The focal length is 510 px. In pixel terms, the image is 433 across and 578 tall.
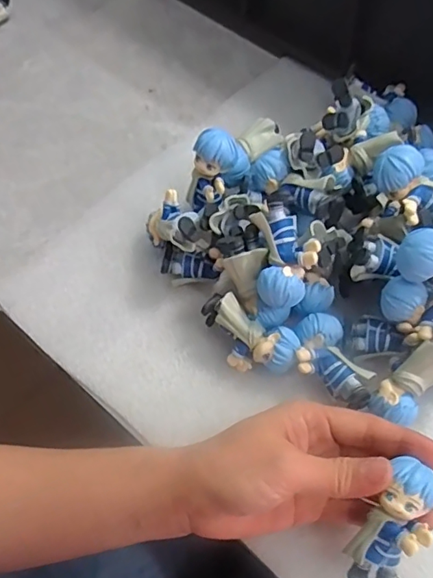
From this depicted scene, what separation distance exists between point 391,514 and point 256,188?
21.5 cm

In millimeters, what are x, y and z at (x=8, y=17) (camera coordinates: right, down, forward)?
(-189, -240, 515)

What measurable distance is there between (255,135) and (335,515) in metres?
0.263

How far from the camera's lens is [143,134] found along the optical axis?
0.439m

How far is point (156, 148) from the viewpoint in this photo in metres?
0.425

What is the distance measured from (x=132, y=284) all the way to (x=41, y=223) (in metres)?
0.090

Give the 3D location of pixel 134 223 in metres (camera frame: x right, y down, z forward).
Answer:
(-0.059, -0.044, 0.383)

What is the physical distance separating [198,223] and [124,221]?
0.080 m

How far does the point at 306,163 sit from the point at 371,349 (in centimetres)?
12.3

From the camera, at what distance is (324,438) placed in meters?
0.251

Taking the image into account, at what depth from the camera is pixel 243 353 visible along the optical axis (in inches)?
12.14

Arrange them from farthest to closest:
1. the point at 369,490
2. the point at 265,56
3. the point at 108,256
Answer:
the point at 265,56 → the point at 108,256 → the point at 369,490

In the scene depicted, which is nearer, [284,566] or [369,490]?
[369,490]

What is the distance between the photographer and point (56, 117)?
45.3 centimetres

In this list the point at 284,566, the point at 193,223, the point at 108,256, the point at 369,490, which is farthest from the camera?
the point at 108,256

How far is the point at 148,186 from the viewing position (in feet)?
1.312

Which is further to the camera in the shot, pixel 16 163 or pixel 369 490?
pixel 16 163

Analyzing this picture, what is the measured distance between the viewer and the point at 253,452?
234 millimetres

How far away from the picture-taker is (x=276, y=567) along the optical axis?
25.6cm

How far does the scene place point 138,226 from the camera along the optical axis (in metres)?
0.380

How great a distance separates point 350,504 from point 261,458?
0.218 ft

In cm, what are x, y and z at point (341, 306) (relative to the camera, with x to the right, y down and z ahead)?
(8.4, 1.3, 34.5)

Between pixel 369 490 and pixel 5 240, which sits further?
pixel 5 240
